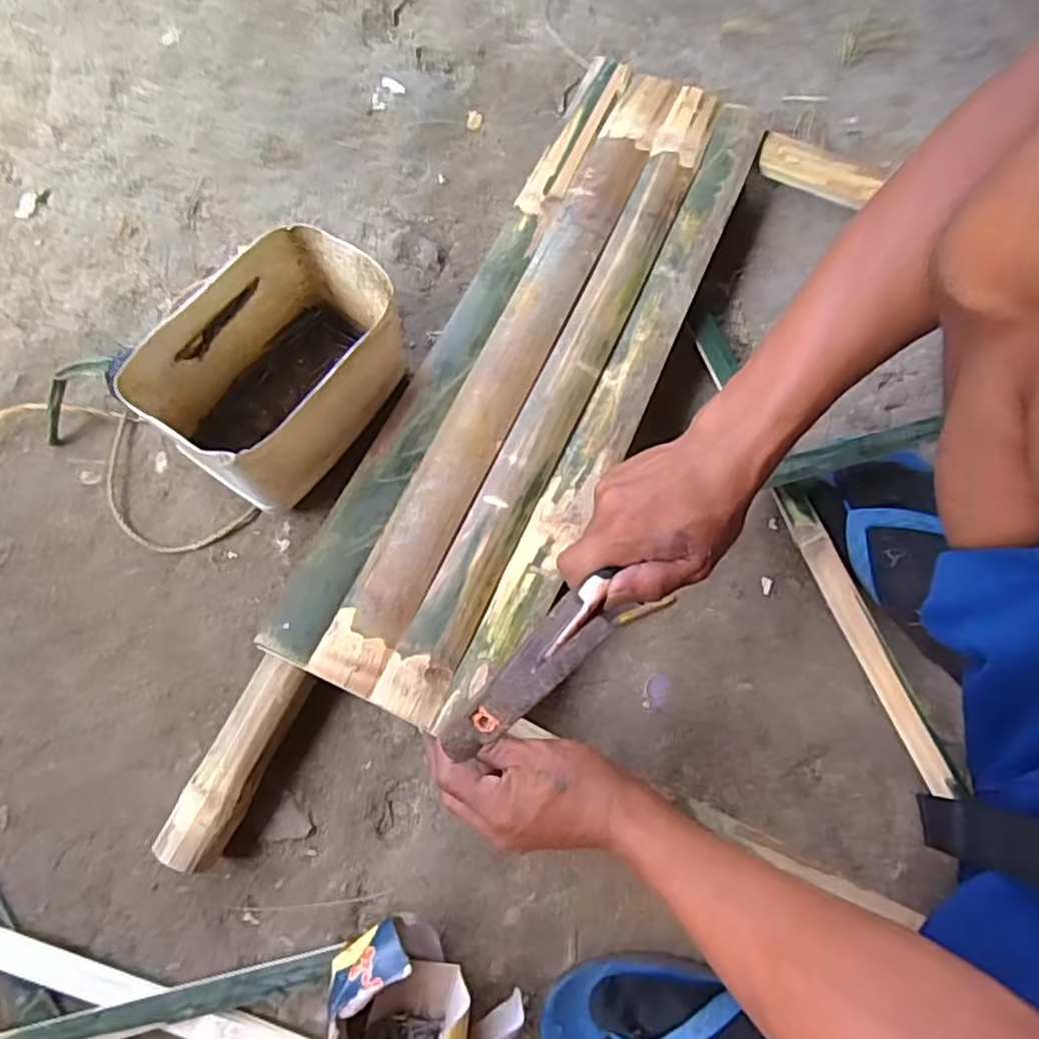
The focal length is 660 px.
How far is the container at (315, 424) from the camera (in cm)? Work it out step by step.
Opposite edges: (367, 253), (191, 462)
True size ≈ 21.4 cm
Size in the image = √((367 − 191)² + (462 − 253)²) = 273 px
Depth = focal length × true size / size in the image = 660 × 21.4 / 273 = 51.7 cm
